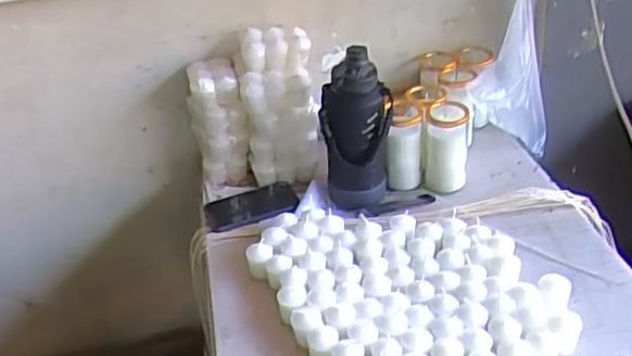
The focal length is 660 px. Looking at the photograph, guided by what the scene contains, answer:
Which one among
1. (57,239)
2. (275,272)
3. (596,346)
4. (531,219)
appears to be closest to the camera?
(596,346)

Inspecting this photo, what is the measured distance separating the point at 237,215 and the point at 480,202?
432mm

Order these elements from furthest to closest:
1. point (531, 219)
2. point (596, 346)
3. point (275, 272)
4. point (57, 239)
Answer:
point (57, 239) > point (531, 219) > point (275, 272) > point (596, 346)

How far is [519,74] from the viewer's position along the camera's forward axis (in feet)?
3.950

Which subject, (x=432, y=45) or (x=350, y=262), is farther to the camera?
(x=432, y=45)

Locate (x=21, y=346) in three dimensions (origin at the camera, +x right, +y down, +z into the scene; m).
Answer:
(-0.668, 0.383, 1.489)

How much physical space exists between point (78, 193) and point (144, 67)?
320 millimetres

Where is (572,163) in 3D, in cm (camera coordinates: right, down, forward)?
(59.4, -3.4, 152.1)

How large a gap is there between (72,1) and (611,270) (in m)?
0.965

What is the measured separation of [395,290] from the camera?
2.958 ft

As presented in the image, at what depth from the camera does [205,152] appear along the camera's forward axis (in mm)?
1188

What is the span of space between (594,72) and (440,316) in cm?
80.6

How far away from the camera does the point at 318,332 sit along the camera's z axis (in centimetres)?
84.0

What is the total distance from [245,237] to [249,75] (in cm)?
27.9

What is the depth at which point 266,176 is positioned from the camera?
1181 millimetres

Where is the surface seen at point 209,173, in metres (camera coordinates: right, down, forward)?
(-0.195, -0.009, 1.199)

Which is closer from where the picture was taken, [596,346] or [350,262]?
[596,346]

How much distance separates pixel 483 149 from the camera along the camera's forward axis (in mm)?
1294

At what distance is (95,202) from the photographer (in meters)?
1.335

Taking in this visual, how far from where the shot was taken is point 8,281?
4.632ft

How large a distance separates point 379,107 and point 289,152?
0.190 meters

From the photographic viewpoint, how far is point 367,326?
2.774ft

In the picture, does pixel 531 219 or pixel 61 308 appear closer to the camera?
pixel 531 219
